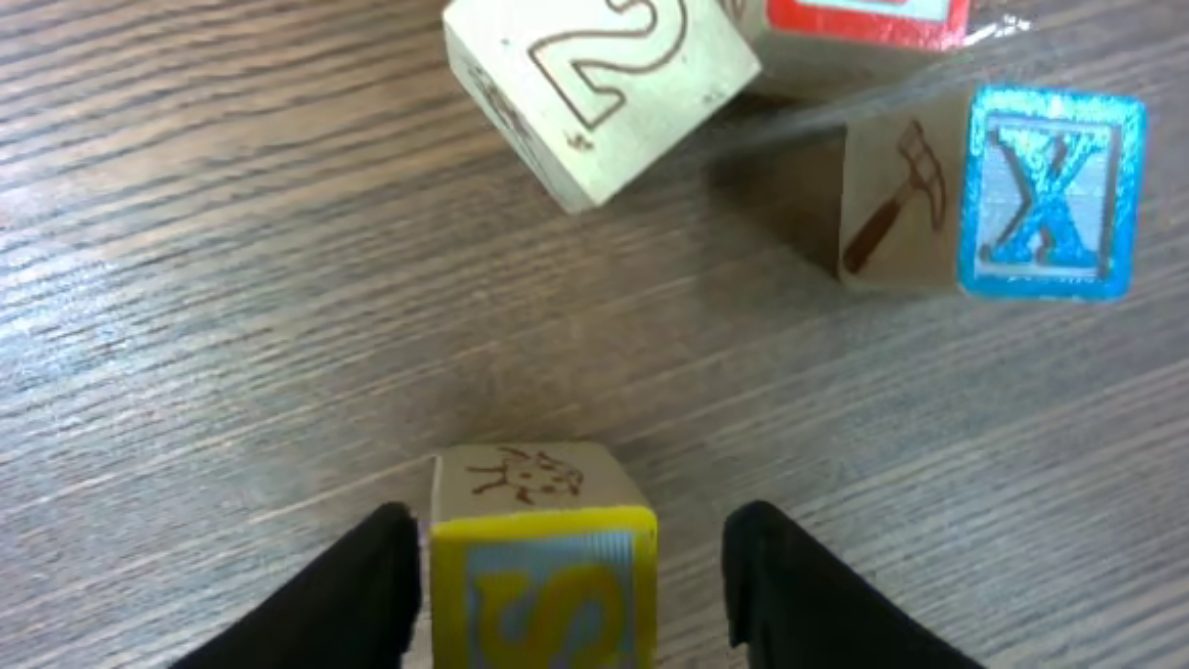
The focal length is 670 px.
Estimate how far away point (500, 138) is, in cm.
11.1
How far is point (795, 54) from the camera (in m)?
0.094
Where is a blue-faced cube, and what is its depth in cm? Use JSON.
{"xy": [993, 174], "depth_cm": 9.2}
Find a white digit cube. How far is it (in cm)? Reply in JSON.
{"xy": [602, 58], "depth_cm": 8.2}
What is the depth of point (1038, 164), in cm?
9.3
